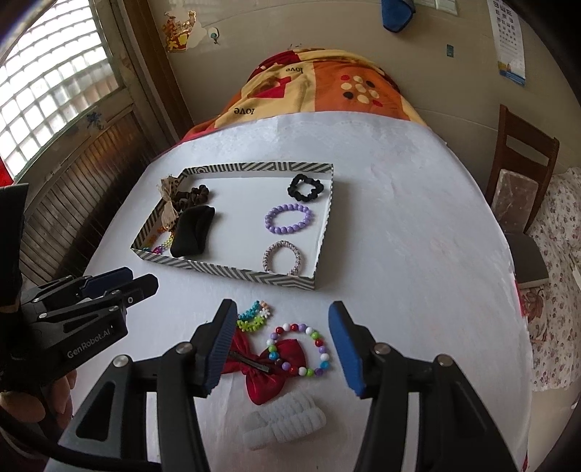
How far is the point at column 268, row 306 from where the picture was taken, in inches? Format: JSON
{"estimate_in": 10.6}
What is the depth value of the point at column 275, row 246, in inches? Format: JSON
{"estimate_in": 12.5}
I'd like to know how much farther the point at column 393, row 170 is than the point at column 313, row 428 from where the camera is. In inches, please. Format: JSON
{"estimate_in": 8.7}
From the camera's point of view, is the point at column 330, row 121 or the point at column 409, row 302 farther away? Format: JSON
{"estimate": "point at column 330, row 121"}
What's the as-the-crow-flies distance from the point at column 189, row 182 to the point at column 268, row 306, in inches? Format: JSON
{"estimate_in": 14.0}
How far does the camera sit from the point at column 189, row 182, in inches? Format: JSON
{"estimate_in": 18.3}
